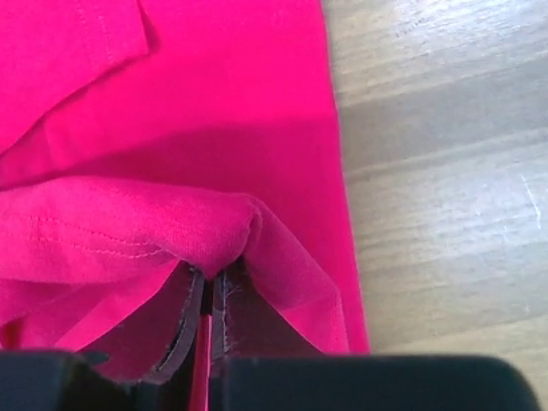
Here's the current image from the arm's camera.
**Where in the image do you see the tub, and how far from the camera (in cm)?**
This photo doesn't show any tub.

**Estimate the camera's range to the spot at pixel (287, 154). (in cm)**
approximately 20.2 centimeters

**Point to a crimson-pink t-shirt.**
(70, 26)

